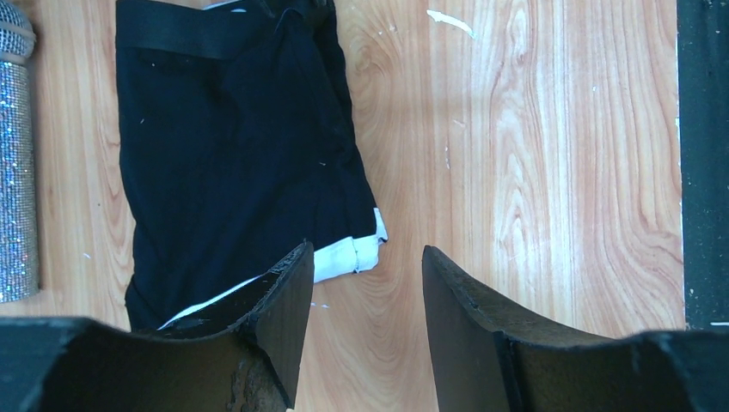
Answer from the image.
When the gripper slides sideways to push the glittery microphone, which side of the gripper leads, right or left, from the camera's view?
Left.

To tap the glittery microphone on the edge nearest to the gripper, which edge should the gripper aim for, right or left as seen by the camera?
Right.

